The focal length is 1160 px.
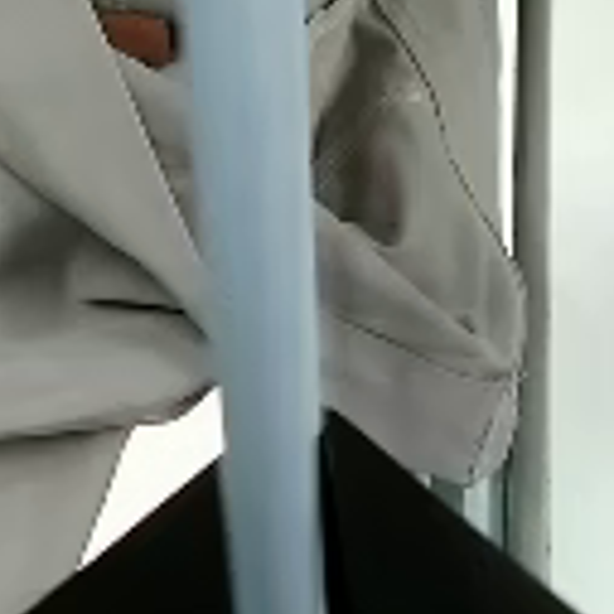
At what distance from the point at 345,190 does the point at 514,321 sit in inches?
2.07

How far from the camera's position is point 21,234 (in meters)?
0.25

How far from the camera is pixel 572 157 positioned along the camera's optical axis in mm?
312

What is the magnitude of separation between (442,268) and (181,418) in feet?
0.23

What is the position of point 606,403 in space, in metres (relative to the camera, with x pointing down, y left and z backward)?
(0.026, -0.079, -0.311)

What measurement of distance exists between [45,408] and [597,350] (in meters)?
0.15

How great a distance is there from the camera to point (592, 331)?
1.020 ft

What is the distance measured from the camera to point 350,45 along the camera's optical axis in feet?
0.92

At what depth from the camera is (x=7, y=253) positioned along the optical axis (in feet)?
0.81

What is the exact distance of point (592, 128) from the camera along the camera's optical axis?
31.5 centimetres

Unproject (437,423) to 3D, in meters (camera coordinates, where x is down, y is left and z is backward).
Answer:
(0.028, -0.031, -0.277)

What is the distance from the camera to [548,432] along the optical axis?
0.30 metres

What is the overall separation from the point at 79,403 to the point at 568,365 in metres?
0.13

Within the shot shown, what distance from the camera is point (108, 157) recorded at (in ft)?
0.81

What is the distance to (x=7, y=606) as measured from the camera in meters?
0.24

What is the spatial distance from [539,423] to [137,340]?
11.2cm

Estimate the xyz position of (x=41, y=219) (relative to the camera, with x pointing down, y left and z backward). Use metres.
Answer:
(-0.019, 0.057, -0.249)

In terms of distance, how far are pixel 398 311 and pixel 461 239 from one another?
27 mm
